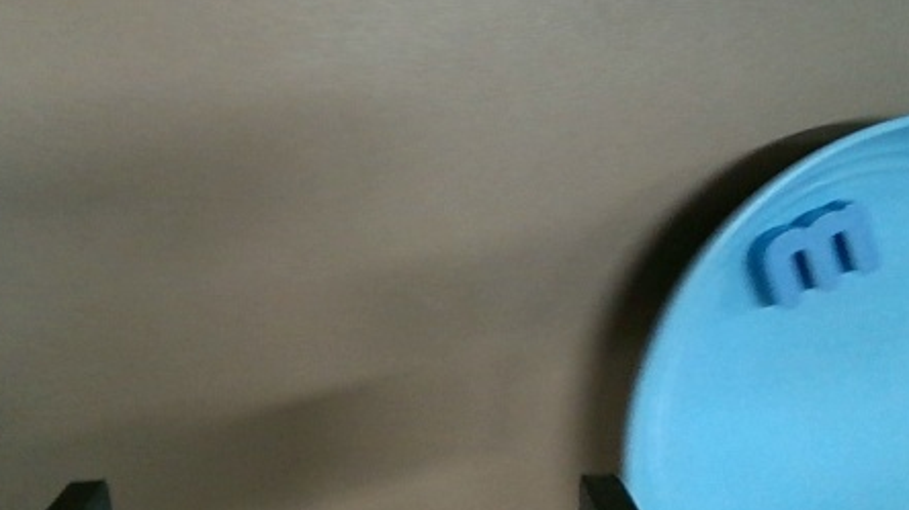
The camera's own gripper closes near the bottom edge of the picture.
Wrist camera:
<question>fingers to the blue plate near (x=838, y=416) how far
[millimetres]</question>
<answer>179</answer>
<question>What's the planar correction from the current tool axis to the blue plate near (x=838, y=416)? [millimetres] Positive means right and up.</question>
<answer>(154, -21)</answer>
